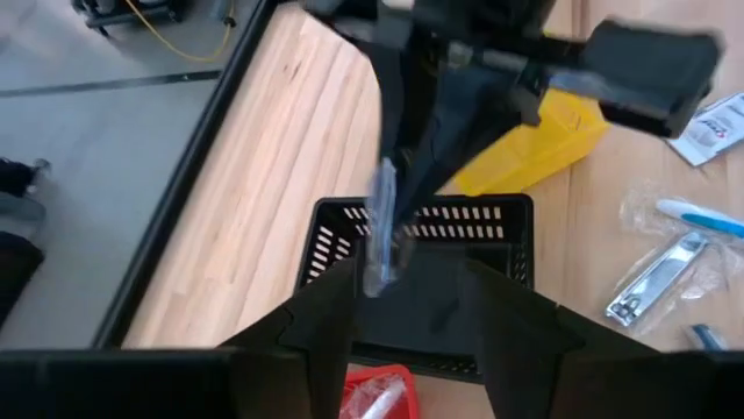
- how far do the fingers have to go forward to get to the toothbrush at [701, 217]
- around 11.8 cm
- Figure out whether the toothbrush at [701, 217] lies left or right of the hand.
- right
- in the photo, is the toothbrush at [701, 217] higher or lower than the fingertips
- higher
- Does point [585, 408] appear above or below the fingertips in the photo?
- below
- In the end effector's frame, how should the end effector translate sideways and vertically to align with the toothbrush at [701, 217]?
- right by 18.9 cm; down by 2.5 cm
